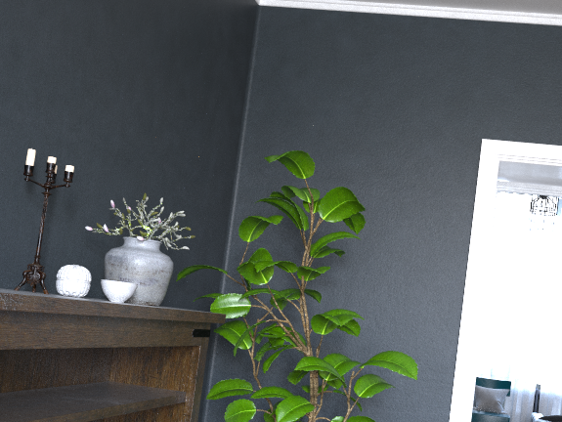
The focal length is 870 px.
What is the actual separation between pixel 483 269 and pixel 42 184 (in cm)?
248

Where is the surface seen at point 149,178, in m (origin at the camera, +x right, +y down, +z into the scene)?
(-0.57, -0.14, 3.85)

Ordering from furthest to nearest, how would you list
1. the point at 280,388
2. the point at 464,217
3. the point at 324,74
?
the point at 324,74
the point at 464,217
the point at 280,388

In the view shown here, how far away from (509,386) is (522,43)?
4.91 meters

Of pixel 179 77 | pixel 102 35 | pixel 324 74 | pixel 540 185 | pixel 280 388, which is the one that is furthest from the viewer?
pixel 540 185

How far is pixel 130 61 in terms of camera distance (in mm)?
3573

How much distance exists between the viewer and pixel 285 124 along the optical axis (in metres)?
4.98

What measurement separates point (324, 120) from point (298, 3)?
703 millimetres

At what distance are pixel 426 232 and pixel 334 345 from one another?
0.80 metres

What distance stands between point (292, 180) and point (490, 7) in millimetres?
1442

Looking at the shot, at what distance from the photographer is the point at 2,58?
2.73 metres

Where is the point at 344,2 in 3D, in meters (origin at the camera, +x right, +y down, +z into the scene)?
(0.36, -1.18, 4.98)

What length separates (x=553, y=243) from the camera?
30.5ft

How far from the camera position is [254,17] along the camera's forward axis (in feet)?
16.6

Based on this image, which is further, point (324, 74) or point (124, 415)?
point (324, 74)

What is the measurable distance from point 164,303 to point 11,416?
72.5 inches

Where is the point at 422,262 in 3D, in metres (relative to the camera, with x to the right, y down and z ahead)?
(0.77, 0.28, 4.68)

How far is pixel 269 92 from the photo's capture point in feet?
16.5

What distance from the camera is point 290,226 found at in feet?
16.0

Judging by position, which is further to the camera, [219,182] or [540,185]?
[540,185]

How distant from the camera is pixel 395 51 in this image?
489 cm

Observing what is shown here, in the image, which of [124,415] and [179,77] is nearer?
[124,415]

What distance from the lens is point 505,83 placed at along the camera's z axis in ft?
15.5
